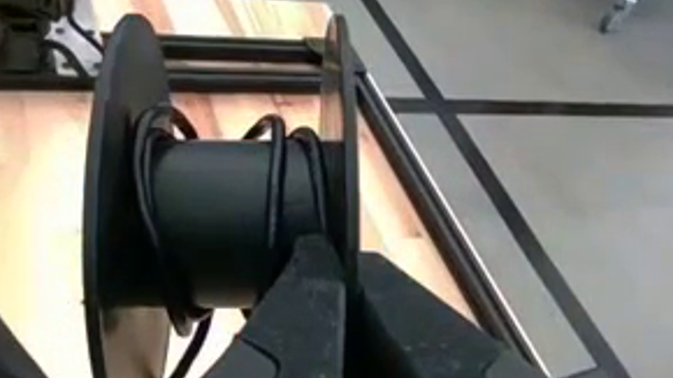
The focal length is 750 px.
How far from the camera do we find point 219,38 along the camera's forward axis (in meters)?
0.818

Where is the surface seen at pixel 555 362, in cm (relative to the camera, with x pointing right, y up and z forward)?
(49.5, -39.4, 177.3)

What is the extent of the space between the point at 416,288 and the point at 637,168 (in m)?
2.538

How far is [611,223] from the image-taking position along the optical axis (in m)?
2.207

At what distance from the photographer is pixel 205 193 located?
131 millimetres

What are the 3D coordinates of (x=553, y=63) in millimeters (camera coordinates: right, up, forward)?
(776, 454, 2754)

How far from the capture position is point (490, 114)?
2394mm

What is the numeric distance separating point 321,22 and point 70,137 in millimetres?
389

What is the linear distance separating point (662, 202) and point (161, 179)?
2452 millimetres

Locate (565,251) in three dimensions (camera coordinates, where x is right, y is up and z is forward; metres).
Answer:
(0.600, -0.163, 2.051)

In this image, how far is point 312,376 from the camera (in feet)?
0.223

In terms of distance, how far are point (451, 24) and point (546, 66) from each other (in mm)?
368

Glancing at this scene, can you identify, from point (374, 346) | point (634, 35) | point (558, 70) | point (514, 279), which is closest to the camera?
point (374, 346)

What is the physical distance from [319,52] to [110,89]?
750 millimetres

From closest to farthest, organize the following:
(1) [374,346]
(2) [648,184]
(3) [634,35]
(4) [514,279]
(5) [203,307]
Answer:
1. (1) [374,346]
2. (5) [203,307]
3. (4) [514,279]
4. (2) [648,184]
5. (3) [634,35]

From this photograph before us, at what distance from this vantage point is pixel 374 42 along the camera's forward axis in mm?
2472

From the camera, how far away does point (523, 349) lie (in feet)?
2.125

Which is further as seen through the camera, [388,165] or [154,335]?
[388,165]

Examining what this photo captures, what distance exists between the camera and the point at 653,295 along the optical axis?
2052mm

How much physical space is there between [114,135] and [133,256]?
2.1cm

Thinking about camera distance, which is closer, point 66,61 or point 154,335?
point 154,335

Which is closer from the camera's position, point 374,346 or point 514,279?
point 374,346

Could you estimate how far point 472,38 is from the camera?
2685mm
